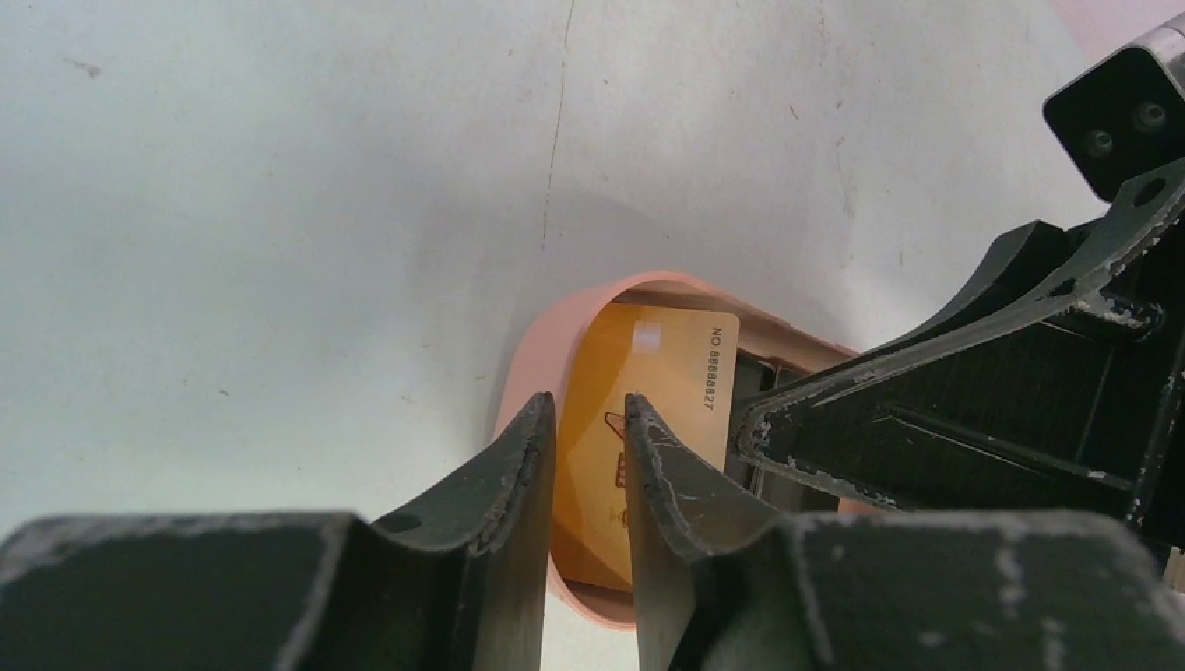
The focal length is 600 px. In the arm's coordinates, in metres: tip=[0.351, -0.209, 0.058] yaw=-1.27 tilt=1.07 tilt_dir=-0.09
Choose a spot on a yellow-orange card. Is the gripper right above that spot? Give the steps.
Yellow-orange card: at (656, 352)
Going straight down, the gripper lands at: (501, 403)
Offset right in the image ≈ 0.036 m
Offset up in the image ≈ 0.016 m
Image right, in the arm's axes = (cos(yaw), sin(yaw)) = (cos(-1.27), sin(-1.27)) = (0.296, -0.955)
Image up, in the arm's axes = (-sin(yaw), cos(yaw)) = (0.955, 0.296)
Move = offset right · image right + offset up · image up = 0.036 · (0.296, -0.955) + 0.016 · (0.955, 0.296) = (0.026, -0.030) m
New position = tip + move = (0.351, -0.209) + (0.026, -0.030) = (0.377, -0.239) m
Length of the move = √(0.026² + (-0.030)²) = 0.040 m
Lined up (within 0.02 m)? 0.040 ≥ 0.02, so no
